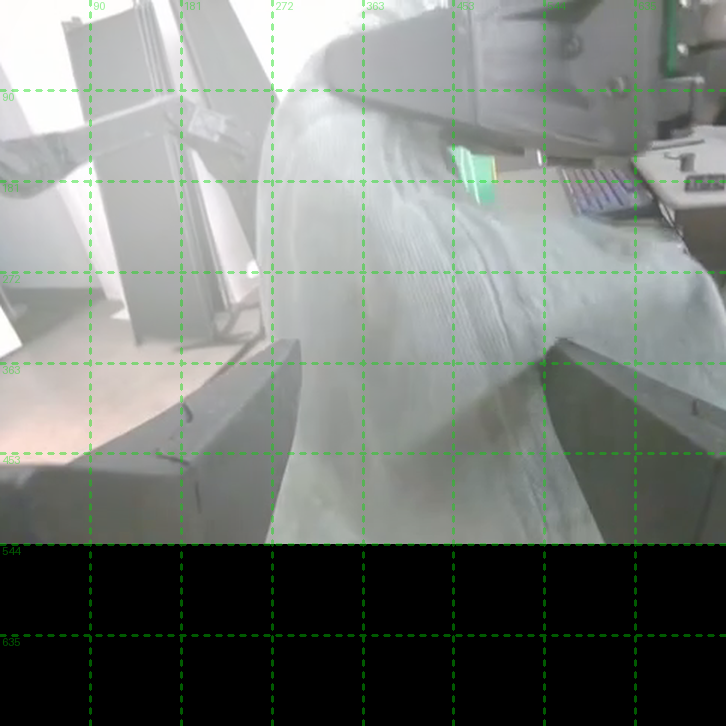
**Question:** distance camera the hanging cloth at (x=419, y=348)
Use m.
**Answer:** I'd estimate 0.107 meters.

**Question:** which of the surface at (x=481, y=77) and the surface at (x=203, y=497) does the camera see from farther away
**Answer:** The more distant is the surface at (x=481, y=77).

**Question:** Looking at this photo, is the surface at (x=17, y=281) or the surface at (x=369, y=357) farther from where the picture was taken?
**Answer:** The surface at (x=17, y=281), by depth.

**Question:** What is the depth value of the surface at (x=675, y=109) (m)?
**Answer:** 0.127 meters, roughly.

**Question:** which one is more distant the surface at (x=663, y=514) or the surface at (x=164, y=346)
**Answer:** It would be the surface at (x=164, y=346).

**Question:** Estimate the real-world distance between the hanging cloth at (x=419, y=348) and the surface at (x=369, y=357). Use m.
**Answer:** Straight line: 0.014 meters.

